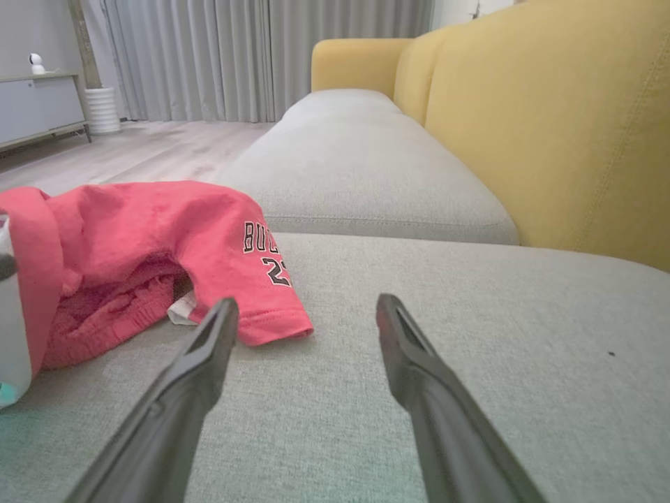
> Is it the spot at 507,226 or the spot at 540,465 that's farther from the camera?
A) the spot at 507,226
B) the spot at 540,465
A)
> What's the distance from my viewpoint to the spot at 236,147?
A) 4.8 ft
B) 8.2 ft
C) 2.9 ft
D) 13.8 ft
B)
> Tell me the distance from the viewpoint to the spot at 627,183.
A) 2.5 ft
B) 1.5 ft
B)
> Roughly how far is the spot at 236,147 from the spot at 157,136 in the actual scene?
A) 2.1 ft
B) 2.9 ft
B)
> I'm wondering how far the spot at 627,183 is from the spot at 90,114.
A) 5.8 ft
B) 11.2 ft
B)
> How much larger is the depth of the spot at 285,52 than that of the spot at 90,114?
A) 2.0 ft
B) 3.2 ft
A)
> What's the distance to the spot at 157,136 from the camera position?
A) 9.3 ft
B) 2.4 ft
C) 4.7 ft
A)
